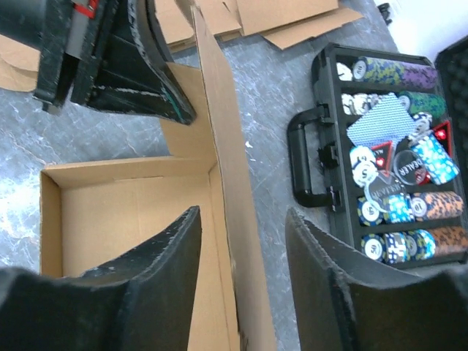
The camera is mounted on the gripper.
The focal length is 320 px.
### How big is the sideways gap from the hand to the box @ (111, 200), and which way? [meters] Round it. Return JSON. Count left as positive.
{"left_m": 0.16}

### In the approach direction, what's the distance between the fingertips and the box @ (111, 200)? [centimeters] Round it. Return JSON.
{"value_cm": 13}

